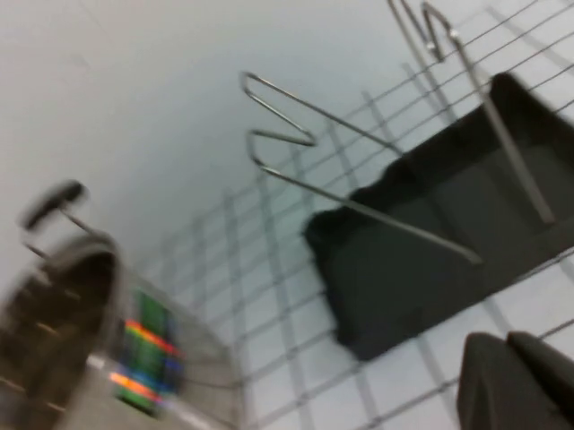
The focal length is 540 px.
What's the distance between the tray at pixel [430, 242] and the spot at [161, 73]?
11.9 inches
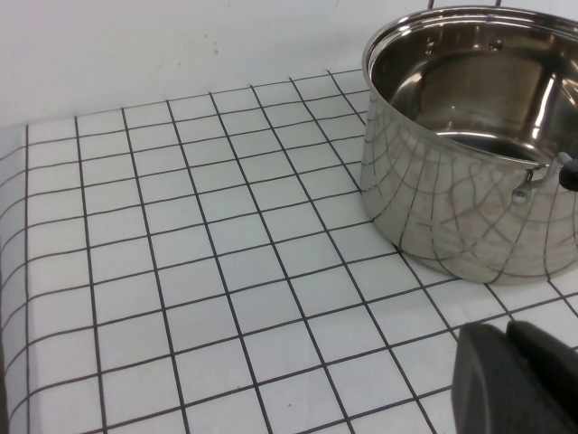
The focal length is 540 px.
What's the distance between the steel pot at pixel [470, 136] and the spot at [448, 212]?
7.7 inches
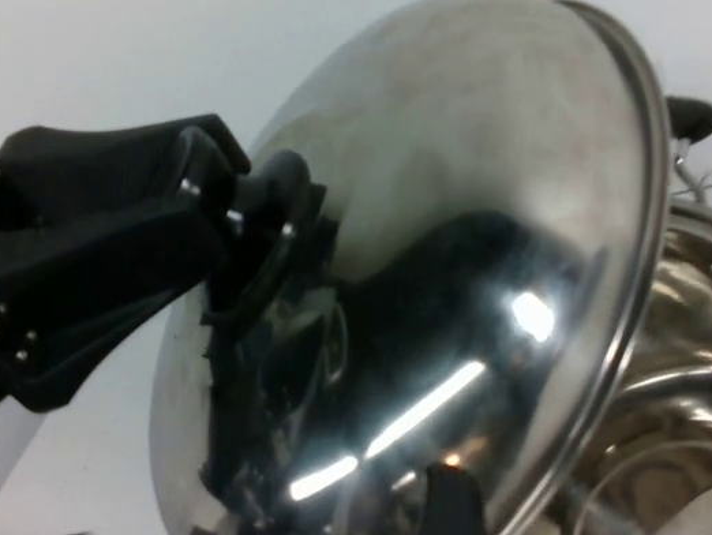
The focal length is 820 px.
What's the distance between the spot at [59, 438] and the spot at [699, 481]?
34.0 inches
